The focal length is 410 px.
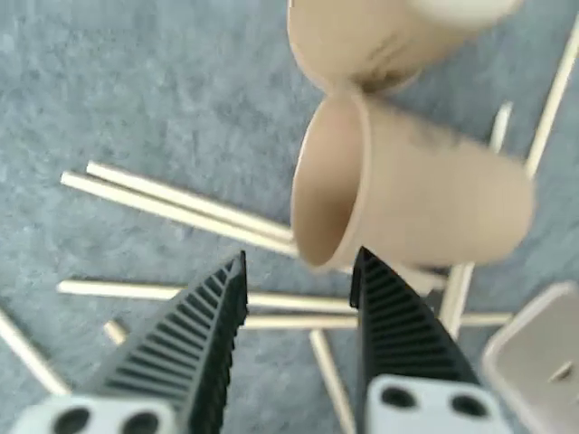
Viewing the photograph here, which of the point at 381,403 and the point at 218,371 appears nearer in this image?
the point at 381,403

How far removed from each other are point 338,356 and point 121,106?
169 mm

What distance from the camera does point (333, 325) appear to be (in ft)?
0.721

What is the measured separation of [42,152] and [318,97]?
130mm

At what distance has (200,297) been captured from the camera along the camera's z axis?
0.105 meters

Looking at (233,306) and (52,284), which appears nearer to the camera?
(233,306)

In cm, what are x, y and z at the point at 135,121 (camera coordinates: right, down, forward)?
(-7.1, -4.5, 19.0)

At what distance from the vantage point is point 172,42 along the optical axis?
18.6 centimetres

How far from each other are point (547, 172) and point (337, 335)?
0.483 ft

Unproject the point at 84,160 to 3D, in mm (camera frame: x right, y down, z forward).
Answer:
(-94, -27, 189)

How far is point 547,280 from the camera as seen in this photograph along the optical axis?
240mm

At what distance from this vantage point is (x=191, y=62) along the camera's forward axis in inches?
7.43

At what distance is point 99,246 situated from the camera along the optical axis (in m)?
0.196

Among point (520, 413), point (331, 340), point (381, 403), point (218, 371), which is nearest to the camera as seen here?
point (381, 403)

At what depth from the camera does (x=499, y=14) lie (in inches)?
4.42

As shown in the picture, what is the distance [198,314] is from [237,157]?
0.113 m

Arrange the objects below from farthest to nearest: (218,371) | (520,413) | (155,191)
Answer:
(520,413), (155,191), (218,371)

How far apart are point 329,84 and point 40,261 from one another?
0.527 ft

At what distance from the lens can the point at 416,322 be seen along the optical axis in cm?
9.6

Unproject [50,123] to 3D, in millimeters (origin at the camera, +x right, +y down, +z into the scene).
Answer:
(-107, -43, 184)

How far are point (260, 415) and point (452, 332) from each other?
11.7 cm

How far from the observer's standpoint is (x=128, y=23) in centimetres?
18.2

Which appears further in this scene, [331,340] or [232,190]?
[331,340]
